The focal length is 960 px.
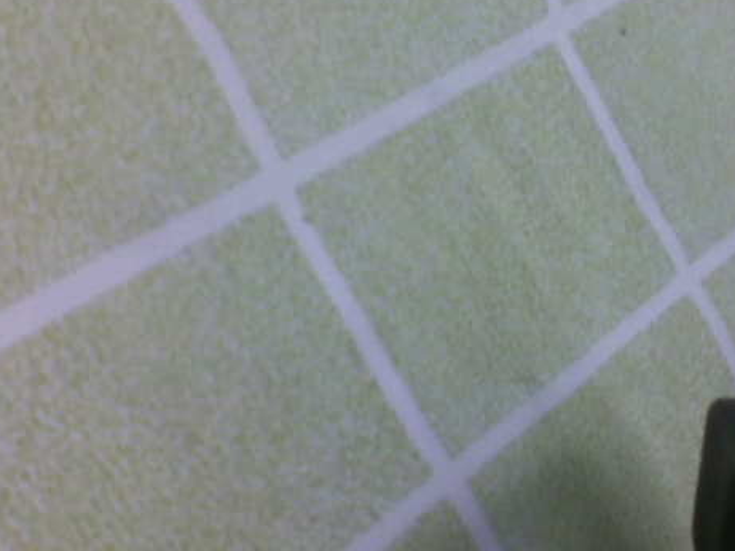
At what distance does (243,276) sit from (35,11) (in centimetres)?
3.2

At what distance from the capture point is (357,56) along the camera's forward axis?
0.367ft

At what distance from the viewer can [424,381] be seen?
0.110 metres

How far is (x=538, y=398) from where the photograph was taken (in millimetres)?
116

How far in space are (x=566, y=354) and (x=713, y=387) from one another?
2.5cm

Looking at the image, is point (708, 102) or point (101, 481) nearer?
point (101, 481)

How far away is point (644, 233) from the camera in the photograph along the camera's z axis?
0.128 metres

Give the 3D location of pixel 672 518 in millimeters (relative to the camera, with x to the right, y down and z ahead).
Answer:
(39, 31, 123)

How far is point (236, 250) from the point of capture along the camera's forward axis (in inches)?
4.02

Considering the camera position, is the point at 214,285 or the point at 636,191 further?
the point at 636,191

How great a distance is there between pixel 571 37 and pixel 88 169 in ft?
0.215

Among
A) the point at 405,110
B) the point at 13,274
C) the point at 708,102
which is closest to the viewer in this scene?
the point at 13,274

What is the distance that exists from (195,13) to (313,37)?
1.3 cm

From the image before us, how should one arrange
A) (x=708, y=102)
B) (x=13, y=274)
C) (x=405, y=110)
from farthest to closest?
(x=708, y=102) → (x=405, y=110) → (x=13, y=274)

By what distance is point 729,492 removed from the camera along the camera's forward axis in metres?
0.088

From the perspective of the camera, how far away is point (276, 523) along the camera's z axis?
100mm

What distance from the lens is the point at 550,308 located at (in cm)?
11.9

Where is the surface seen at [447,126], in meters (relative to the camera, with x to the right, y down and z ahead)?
(0.010, -0.018, 0.116)

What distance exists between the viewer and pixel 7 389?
0.296 ft

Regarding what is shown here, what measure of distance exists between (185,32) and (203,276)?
2.6 centimetres

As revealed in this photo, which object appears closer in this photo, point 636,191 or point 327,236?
point 327,236

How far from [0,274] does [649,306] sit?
0.260 ft

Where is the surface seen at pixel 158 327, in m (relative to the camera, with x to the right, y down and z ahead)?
(-0.021, 0.005, 0.097)
